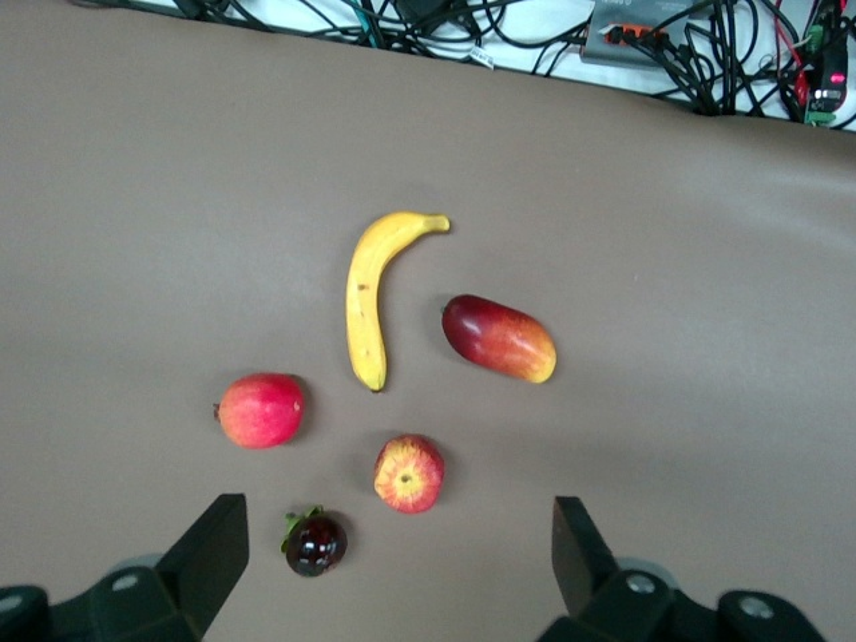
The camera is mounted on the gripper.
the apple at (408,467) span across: 65mm
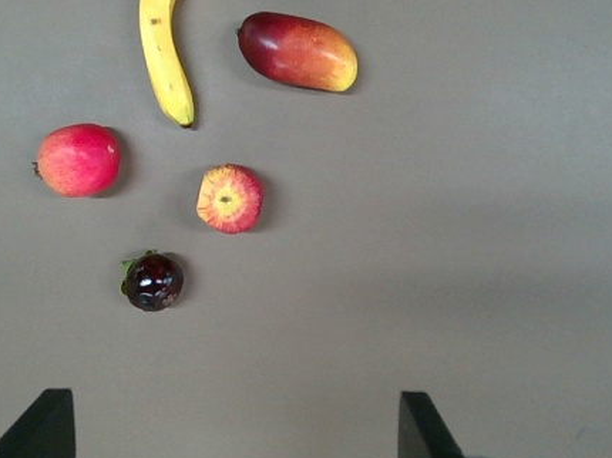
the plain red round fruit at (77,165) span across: 77mm
